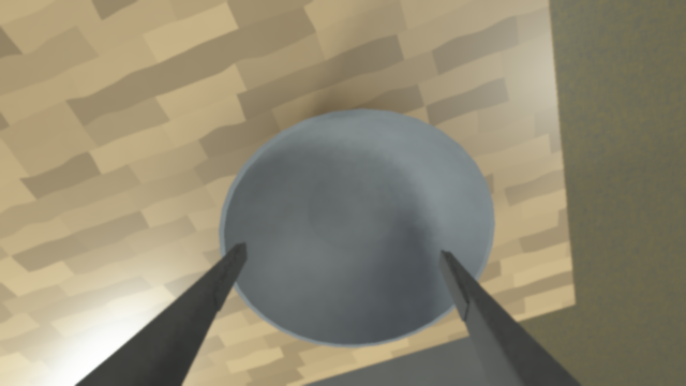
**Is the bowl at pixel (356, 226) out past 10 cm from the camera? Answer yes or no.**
Yes

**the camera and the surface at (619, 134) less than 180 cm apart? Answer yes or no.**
Yes

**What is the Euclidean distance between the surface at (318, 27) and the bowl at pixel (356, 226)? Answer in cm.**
Looks like 13.9 cm.

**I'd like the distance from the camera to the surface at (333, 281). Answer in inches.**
The surface at (333, 281) sits about 10.2 in away.

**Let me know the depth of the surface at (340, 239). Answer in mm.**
Around 257 mm.

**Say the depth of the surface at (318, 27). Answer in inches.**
Roughly 7.9 in from the viewpoint.

